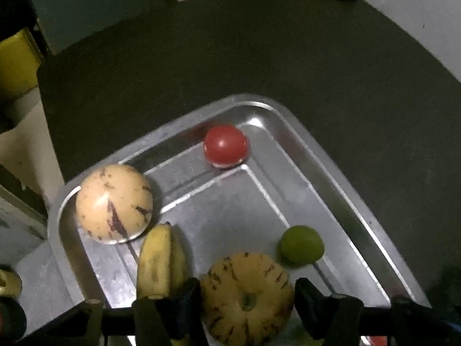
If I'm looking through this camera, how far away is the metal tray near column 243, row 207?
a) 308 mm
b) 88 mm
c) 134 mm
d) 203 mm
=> d)
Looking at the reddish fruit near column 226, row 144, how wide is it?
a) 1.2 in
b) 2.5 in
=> a)
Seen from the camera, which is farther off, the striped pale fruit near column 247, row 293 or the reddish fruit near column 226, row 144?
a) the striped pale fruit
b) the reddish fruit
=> b)
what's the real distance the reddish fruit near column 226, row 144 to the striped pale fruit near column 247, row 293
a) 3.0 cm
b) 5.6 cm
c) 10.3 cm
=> c)
